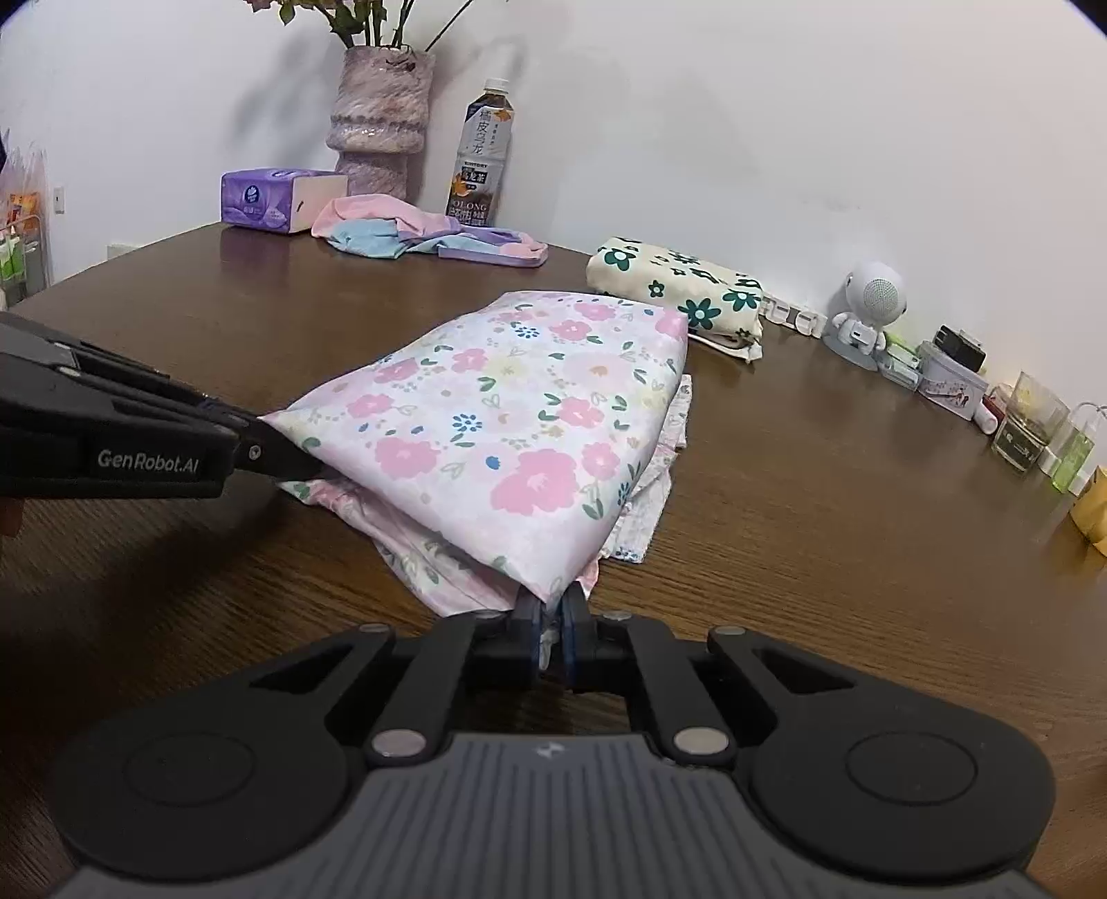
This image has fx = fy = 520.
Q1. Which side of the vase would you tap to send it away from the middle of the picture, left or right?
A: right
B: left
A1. A

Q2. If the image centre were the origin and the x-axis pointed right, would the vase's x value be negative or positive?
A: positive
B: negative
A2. B

